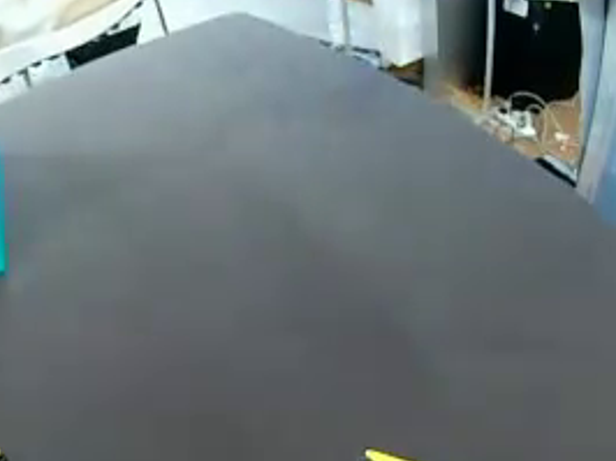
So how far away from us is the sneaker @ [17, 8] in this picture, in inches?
13.5
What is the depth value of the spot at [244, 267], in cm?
48.7
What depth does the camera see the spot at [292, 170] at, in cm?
60.6
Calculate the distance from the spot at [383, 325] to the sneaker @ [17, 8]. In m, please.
0.427
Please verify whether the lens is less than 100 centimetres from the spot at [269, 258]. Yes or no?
Yes
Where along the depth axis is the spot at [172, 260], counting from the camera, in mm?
501
